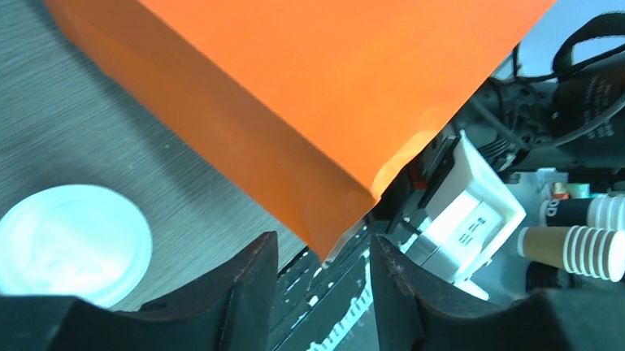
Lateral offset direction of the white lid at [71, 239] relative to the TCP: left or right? I'm going with left.
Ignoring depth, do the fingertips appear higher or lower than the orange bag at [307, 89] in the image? The fingertips are lower in the image.
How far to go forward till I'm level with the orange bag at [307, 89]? 40 mm forward.
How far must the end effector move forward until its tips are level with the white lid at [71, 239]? Approx. 52 mm.
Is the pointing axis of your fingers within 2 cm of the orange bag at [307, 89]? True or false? False.
